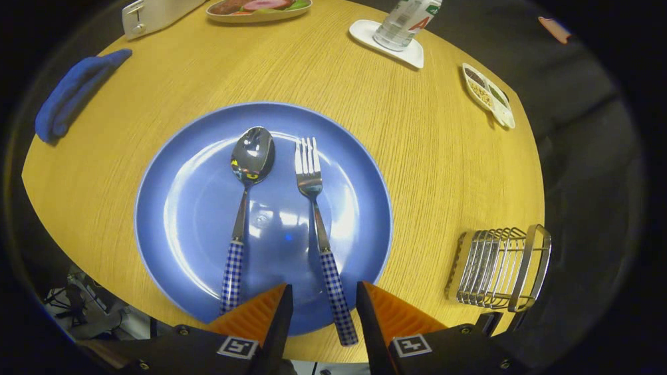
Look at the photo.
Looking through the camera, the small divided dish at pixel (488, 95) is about 33cm away.
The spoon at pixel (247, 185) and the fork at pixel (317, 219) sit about 6cm from each other.
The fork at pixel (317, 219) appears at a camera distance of 17cm.
